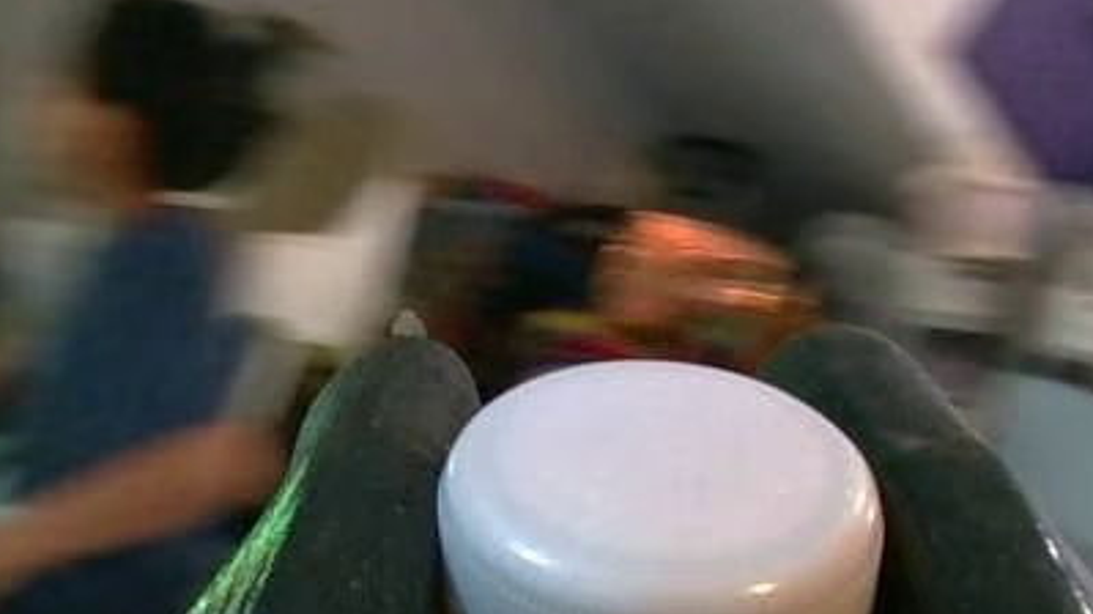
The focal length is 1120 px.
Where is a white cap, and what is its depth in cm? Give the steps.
Location: (661, 530)
Opposite edges: (450, 600), (872, 600)
Size in the image = 872 - 450 = 422 px
Actual size ≈ 2.5 cm
Depth = focal length * actual size / size in the image = 1120 * 2.5 / 422 = 6.6 cm
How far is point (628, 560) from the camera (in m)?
0.062
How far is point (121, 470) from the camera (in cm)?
95.0
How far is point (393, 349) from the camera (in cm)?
8.8
